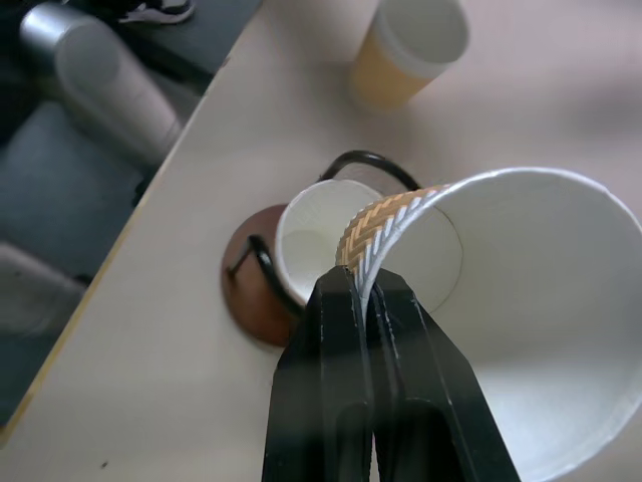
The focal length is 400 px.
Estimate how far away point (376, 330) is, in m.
0.070
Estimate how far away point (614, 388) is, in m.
0.086
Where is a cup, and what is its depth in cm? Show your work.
Pixel: (406, 49)
Opposite edges: (366, 34), (445, 69)
Span in the image = √((445 - 366)² + (69 - 34)²) = 86 px
Real span ≈ 6.1 cm
Distance from the camera = focal length · real span / span in the image = 400 · 6.1 / 86 = 28.4 cm
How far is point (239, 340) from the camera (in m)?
0.272
